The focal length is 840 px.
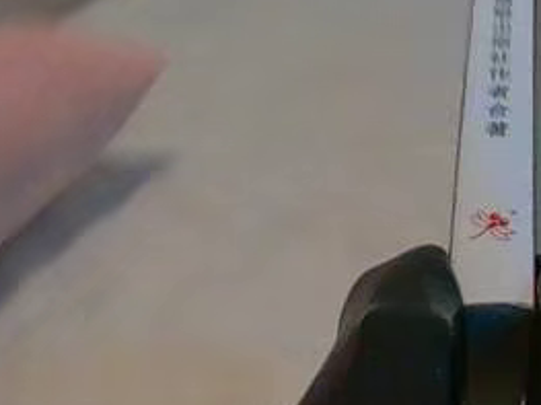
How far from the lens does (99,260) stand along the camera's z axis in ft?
1.610

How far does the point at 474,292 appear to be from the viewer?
0.296ft

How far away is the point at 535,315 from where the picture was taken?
85 mm

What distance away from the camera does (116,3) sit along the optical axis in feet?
2.953

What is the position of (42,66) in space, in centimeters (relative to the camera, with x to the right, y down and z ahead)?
(-11.9, -7.3, 47.5)

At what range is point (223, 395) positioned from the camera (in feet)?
1.280

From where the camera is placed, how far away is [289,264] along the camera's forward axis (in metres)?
0.477

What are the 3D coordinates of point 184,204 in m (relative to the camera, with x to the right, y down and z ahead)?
(-0.051, 0.002, 0.540)

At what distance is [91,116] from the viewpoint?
1.605 ft

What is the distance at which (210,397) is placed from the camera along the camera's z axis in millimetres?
390

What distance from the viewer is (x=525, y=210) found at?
97 millimetres

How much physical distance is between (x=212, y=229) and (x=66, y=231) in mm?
84

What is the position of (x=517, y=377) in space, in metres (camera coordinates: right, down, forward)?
(0.028, 0.020, 0.093)
